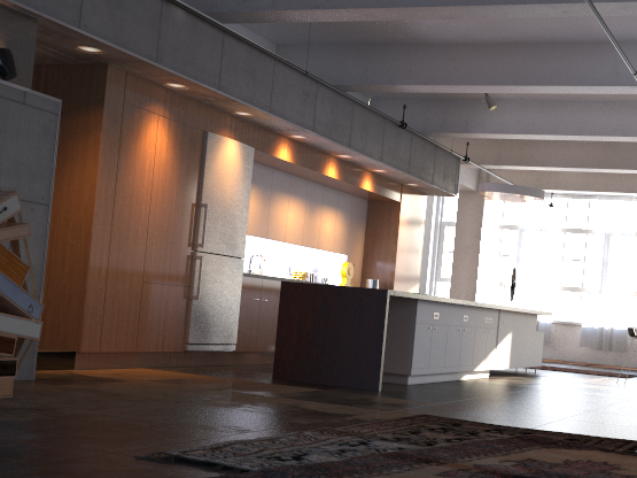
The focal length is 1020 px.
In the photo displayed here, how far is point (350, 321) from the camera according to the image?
382 inches

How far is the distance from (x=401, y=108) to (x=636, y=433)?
8.81m

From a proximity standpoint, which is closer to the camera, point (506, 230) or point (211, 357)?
point (211, 357)

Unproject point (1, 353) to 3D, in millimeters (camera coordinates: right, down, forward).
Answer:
(-1977, 724, 6614)

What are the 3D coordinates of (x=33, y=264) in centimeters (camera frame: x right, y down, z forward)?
(-212, 20, 791)

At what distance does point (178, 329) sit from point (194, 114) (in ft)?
7.15

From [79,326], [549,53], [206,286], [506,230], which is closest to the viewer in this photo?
[79,326]

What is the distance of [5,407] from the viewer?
614 centimetres

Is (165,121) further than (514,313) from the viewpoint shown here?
No

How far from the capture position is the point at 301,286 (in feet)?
32.7

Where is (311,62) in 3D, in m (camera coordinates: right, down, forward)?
(-0.07, -2.18, 12.84)

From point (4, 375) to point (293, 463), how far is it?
2728mm

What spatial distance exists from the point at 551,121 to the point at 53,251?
7.75m

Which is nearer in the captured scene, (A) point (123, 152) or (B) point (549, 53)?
(A) point (123, 152)

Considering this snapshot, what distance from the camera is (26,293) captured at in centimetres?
681

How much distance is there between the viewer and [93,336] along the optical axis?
932 cm

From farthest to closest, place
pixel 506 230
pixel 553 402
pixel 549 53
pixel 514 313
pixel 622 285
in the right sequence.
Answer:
pixel 506 230 → pixel 622 285 → pixel 514 313 → pixel 549 53 → pixel 553 402

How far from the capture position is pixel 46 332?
30.7 feet

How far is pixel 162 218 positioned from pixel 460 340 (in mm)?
3923

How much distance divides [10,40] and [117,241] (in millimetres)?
2350

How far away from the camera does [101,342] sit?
9427mm

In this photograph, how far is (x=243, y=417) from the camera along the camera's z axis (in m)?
6.52

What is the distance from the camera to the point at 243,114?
436 inches
